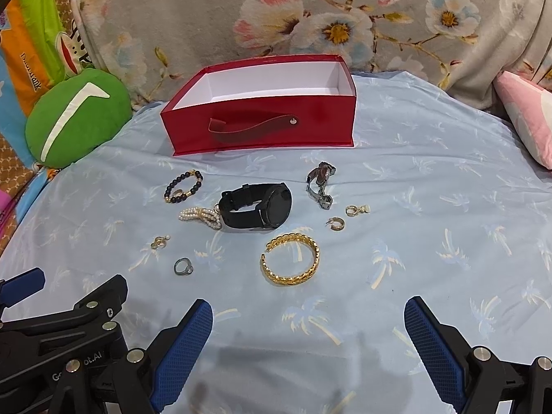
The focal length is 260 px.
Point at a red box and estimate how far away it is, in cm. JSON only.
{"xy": [279, 100], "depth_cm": 33.8}
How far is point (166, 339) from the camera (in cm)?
7.6
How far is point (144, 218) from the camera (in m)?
0.295
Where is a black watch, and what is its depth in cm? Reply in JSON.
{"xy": [272, 212], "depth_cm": 26.4}
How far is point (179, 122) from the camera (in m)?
0.357
